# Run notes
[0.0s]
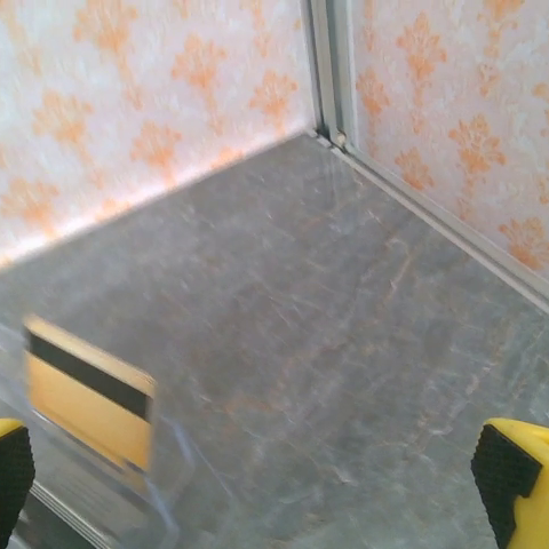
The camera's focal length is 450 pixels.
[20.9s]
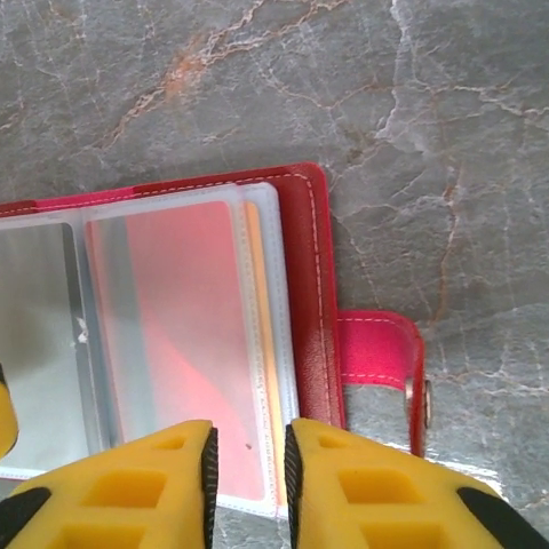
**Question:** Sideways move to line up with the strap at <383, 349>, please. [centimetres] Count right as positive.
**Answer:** 3.7

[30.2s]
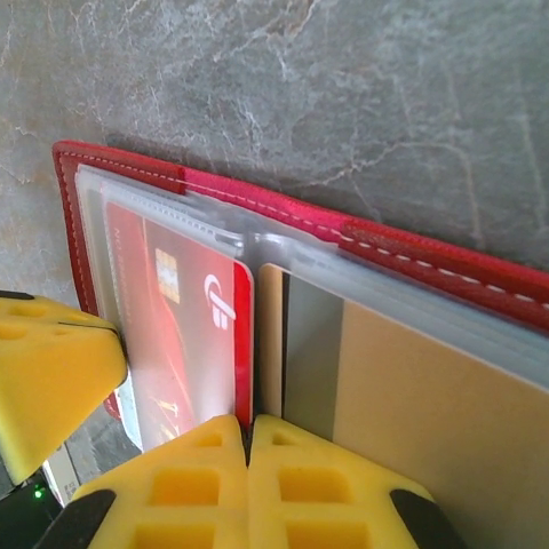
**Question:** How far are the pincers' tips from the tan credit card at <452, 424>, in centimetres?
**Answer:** 4.6

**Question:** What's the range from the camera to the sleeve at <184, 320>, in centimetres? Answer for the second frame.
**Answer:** 13.2

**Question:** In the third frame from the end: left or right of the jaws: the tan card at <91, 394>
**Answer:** left

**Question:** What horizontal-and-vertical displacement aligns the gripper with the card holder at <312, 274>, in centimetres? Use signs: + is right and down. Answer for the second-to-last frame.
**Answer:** [1.7, -1.7]

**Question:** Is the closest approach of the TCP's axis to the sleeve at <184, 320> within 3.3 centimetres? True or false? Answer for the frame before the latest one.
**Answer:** true

